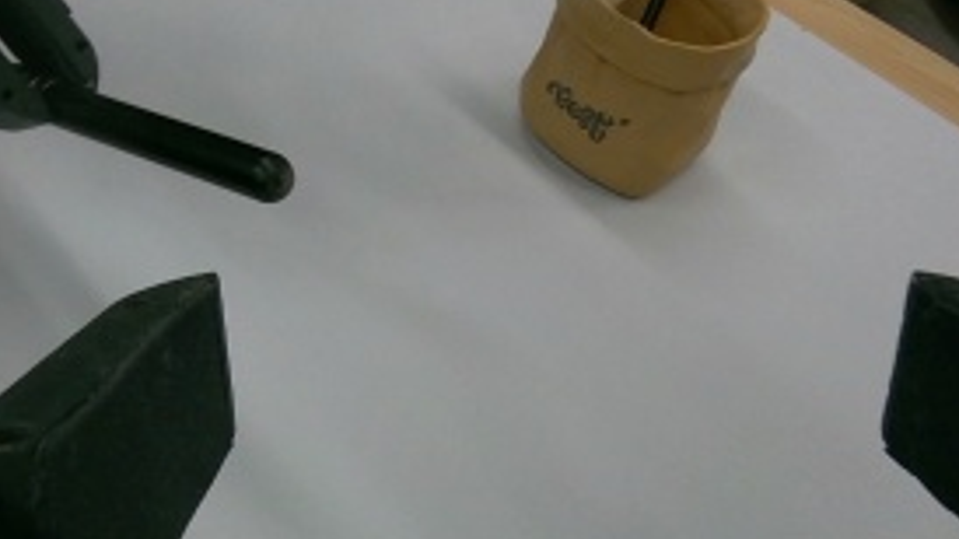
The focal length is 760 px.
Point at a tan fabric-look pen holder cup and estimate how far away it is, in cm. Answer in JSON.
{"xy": [642, 78], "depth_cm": 27.4}
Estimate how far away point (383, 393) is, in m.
0.246
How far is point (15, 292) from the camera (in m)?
0.250
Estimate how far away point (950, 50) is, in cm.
160.0
